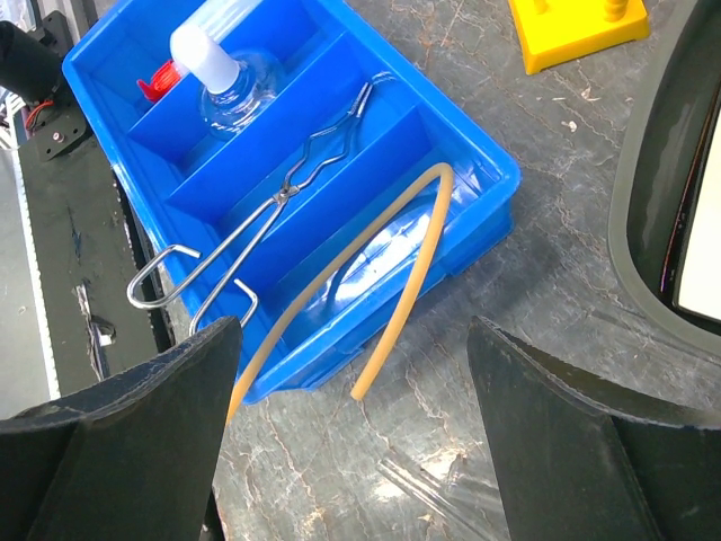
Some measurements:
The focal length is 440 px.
Would moving the bottle seen at (243, 81) leftward in the camera view bring it horizontally closer to the tubing seen at (442, 169)?

No

In the picture, if the bottle seen at (243, 81) slid a little to the right, would the sideways gap between the bottle seen at (243, 81) and the tubing seen at (442, 169) widen?

No

